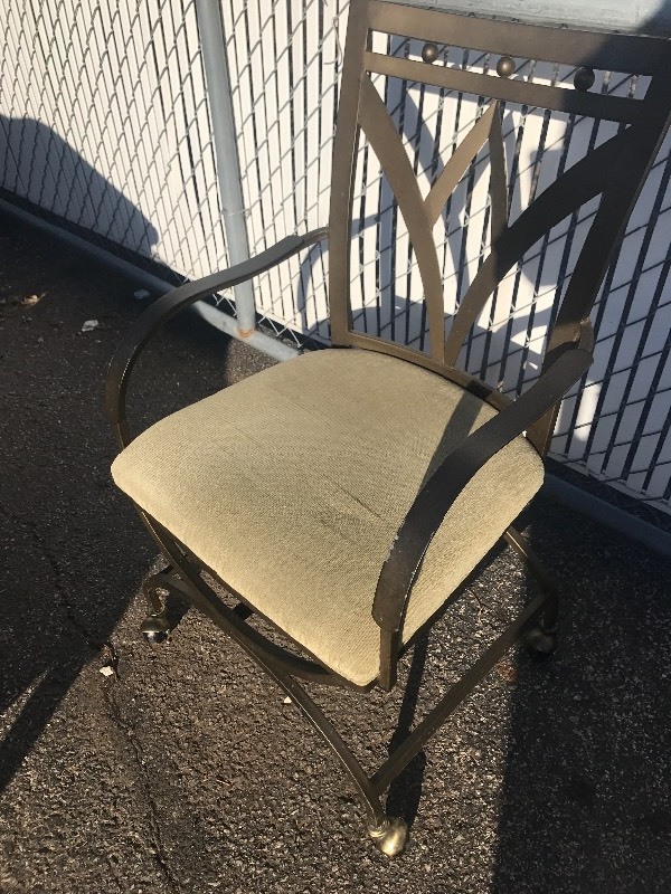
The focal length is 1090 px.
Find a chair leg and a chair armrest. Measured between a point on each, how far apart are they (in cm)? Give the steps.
Chair leg: at (295, 692), depth ≈ 156.9 cm
Chair armrest: at (462, 475), depth ≈ 127.2 cm
Difference across the image ≈ 38.1 cm
Depth difference = 156.9 - 127.2 = 29.7 cm
Straight-line distance = sqrt(difference across the image^2 + depth difference^2) = sqrt(38.1^2 + 29.7^2) = 48.3 cm
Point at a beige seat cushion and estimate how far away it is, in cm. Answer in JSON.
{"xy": [323, 493], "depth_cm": 149.0}
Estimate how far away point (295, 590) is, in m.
1.380
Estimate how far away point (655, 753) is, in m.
1.718
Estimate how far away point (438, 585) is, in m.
1.400
